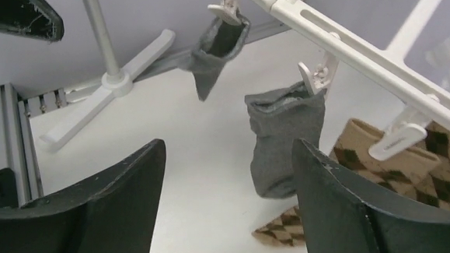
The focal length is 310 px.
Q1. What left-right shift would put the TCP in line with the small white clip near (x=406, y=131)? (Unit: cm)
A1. Right by 12.9 cm

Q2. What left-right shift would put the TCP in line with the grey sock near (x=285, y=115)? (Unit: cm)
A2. Right by 4.8 cm

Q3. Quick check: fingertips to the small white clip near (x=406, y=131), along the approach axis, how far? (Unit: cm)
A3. About 4.6 cm

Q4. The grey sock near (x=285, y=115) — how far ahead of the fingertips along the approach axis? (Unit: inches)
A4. About 3.4 in

